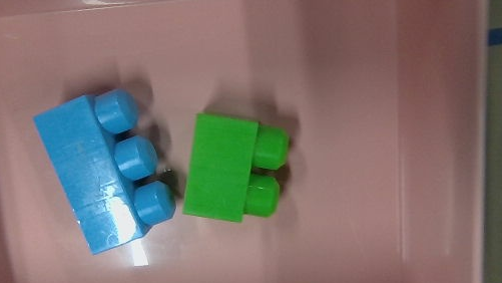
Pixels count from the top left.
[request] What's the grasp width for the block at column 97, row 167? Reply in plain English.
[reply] Maybe 6.2 cm.
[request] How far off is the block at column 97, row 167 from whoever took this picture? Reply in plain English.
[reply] That's 29.5 cm.
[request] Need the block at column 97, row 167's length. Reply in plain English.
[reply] Approximately 9.6 cm.
